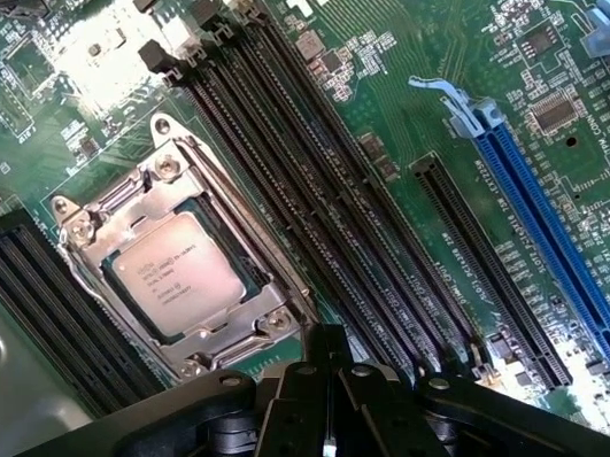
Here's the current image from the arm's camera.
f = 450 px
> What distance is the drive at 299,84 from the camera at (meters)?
No drive in view, so I can't say.
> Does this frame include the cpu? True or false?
true
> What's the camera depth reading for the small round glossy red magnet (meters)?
I don't see the small round glossy red magnet anywhere in the frame.
